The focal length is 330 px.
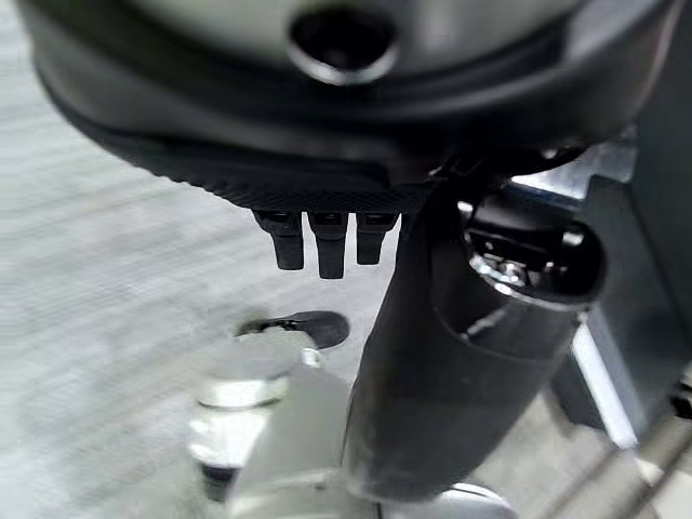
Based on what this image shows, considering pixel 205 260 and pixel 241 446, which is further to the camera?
pixel 205 260

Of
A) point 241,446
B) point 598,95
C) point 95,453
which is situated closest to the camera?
point 598,95

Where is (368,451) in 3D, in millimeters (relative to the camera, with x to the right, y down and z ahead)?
(2, 51, 93)

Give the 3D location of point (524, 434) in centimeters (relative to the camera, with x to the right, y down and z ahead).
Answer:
(38.2, 37.9, 77.5)

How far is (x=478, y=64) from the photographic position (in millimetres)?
47

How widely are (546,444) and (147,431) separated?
0.846 m

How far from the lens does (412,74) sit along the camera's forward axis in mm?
49

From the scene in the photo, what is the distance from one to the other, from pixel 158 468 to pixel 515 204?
66.6 centimetres

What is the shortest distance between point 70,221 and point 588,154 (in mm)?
698

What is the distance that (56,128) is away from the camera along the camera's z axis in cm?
53.8

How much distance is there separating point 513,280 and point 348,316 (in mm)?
614

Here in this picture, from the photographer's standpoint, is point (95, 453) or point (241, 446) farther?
point (95, 453)

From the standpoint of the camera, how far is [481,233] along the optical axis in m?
0.068

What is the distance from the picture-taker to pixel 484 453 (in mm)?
81

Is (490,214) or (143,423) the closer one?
(490,214)

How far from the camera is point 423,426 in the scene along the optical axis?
0.260ft

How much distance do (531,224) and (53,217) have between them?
702 mm

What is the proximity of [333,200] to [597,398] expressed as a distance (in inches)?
30.86

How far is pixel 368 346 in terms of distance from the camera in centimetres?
9.1

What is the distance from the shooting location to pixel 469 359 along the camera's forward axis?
0.067 meters

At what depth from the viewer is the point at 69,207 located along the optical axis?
0.530 meters

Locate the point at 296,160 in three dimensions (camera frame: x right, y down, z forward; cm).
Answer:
(-1.3, -2.2, 6.2)

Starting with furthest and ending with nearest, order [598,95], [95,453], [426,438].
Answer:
1. [95,453]
2. [426,438]
3. [598,95]
